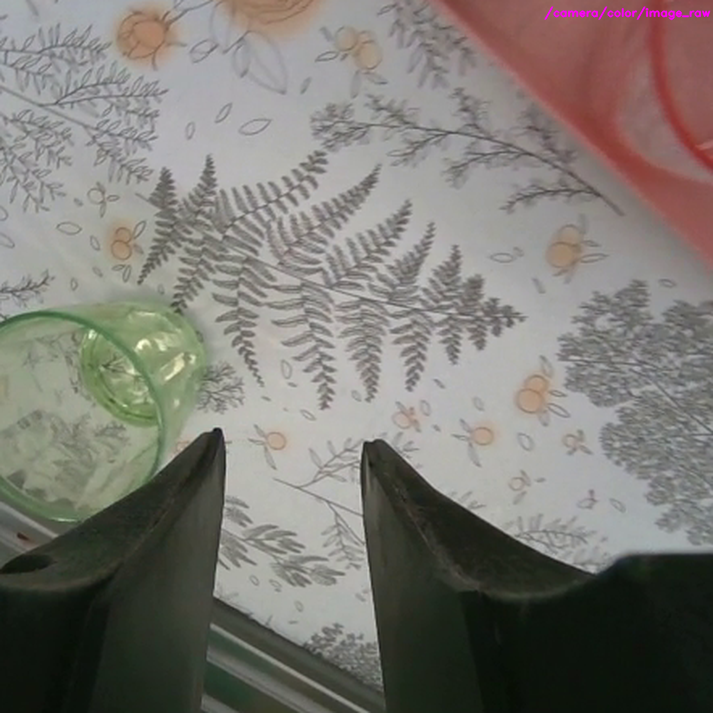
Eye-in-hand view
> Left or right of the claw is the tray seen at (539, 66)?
Right
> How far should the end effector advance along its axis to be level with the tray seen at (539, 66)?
0.147m
